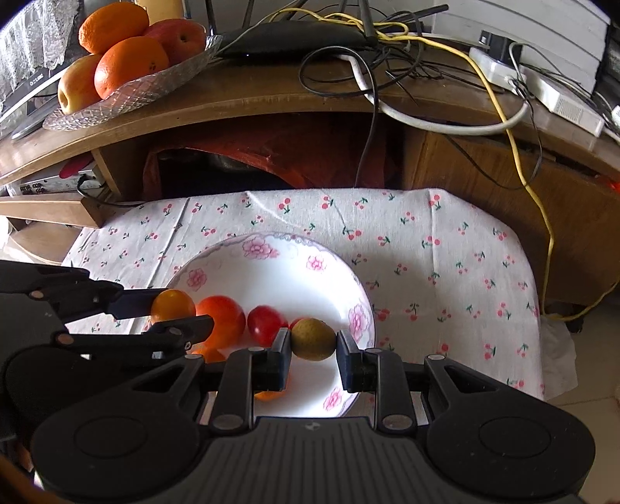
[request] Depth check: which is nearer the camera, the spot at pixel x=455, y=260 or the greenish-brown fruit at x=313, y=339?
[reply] The greenish-brown fruit at x=313, y=339.
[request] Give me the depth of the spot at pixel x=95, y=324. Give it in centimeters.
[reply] 25.1 cm.
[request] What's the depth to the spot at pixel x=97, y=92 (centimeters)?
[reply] 20.0 cm.
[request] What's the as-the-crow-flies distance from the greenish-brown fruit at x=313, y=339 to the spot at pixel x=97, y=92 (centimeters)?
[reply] 32.7 cm.
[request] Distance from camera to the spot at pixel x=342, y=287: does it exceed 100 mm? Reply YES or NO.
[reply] YES.
